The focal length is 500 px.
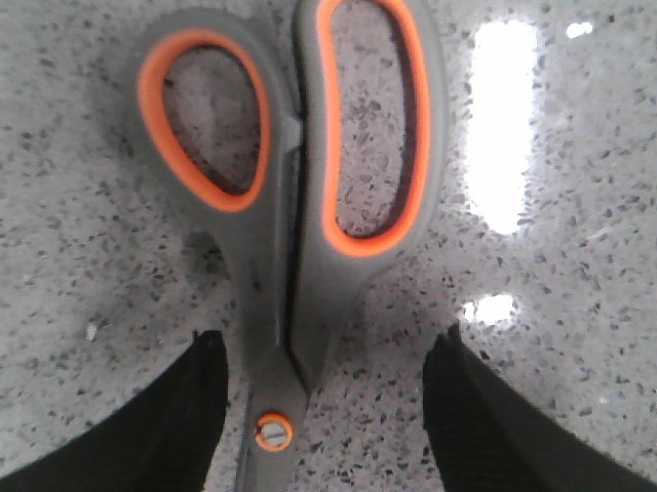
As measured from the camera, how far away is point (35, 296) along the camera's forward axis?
144 millimetres

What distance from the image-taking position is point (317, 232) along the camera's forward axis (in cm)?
12.6

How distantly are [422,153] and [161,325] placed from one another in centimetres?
8.6

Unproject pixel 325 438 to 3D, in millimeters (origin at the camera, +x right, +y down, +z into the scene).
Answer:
(-1, 62, 148)

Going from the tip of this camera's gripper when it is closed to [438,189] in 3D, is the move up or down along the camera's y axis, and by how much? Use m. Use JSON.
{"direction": "up", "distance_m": 0.042}

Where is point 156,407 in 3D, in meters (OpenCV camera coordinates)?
(-0.027, 0.028, 0.080)

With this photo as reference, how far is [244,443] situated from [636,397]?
110 mm

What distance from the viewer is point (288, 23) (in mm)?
126

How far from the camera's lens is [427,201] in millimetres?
121

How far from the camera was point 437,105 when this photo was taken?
12.0 cm

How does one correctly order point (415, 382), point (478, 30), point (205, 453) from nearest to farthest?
point (205, 453), point (478, 30), point (415, 382)

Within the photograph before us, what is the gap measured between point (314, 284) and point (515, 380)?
63 mm

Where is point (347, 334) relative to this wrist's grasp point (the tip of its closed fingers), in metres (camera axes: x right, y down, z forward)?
(0.006, -0.002, 0.026)

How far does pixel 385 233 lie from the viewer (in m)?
0.13

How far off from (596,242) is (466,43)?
61mm

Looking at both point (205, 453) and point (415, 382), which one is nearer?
point (205, 453)

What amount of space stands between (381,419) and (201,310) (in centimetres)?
6.0

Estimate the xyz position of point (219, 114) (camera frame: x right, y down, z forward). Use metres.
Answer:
(-0.028, -0.029, 0.131)

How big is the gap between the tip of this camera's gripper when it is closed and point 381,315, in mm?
29

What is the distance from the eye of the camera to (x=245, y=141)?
5.20 inches

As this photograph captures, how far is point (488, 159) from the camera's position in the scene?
0.421 feet

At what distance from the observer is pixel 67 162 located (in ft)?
0.44

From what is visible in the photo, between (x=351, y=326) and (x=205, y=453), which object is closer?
(x=205, y=453)

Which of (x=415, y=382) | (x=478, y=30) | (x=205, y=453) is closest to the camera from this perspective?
(x=205, y=453)

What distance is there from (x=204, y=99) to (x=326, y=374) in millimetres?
82

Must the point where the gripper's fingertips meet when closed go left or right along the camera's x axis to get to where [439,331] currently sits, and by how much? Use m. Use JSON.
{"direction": "right", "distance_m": 0.031}
